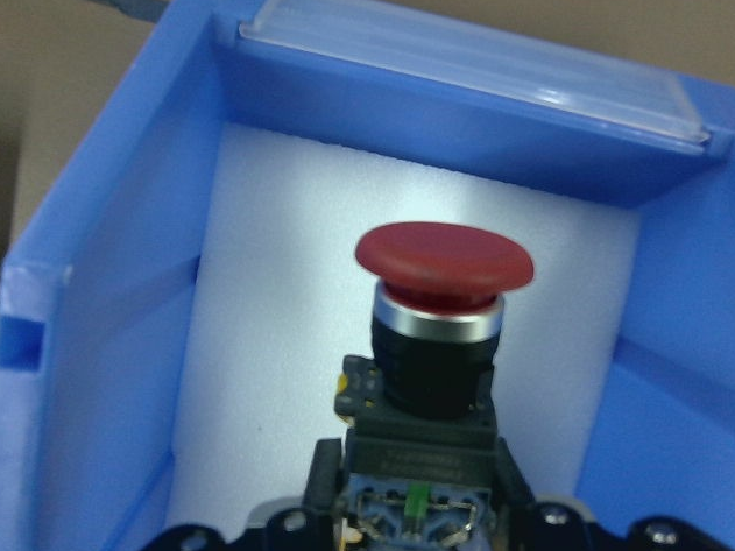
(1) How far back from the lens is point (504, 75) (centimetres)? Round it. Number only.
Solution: 18
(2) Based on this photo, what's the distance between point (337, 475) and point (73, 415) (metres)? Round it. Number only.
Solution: 0.06
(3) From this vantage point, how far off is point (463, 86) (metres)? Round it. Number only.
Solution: 0.17
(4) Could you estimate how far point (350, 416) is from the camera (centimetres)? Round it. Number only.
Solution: 13
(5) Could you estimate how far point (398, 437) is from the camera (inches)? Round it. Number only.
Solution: 5
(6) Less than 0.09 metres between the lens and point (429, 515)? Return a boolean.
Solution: False
